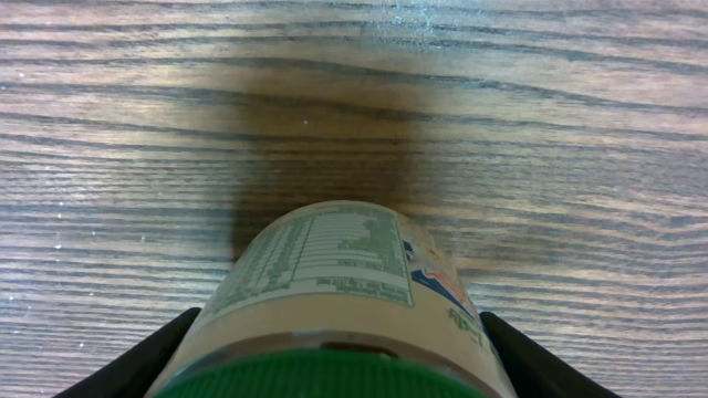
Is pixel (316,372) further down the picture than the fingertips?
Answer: Yes.
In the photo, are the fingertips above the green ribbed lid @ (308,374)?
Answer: Yes.
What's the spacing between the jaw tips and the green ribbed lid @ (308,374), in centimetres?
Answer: I estimate 4.6 cm.
